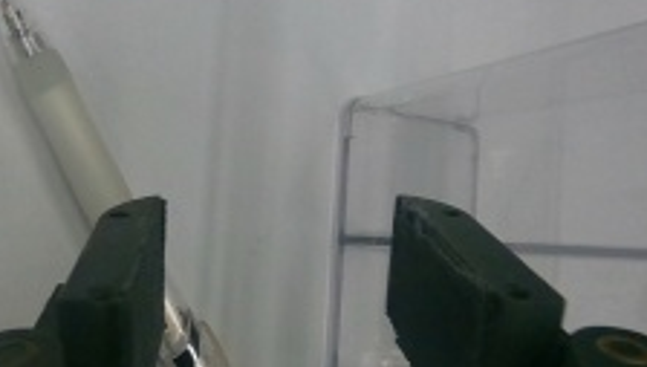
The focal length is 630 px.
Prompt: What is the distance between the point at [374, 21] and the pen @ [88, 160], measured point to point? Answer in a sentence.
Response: I get 108 mm.

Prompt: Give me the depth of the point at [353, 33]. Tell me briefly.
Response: 200 mm from the camera.

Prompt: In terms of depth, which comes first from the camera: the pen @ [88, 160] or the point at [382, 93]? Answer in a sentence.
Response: The pen @ [88, 160] is closer.

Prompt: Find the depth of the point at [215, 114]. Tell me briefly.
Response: Approximately 167 mm.

